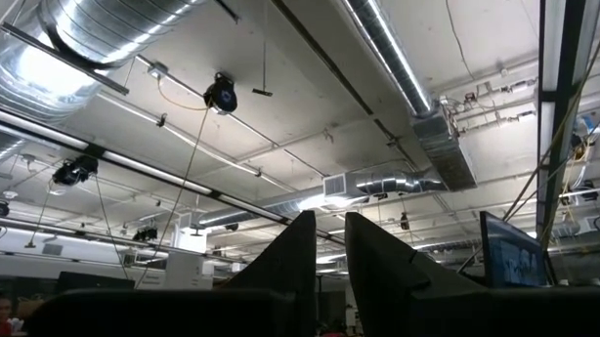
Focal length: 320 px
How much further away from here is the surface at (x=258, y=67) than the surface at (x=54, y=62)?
The surface at (x=258, y=67) sits 0.47m further back.
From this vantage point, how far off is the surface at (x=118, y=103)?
That's 2.53m.
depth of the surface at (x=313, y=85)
Roughly 2.39m from the viewpoint.
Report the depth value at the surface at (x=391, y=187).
It's about 3.26m away.
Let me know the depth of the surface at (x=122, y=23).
Close to 1.54m.
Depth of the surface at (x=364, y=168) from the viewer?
Around 3.43m.
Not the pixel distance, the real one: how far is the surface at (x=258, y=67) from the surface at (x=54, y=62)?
Estimated: 1.18m.
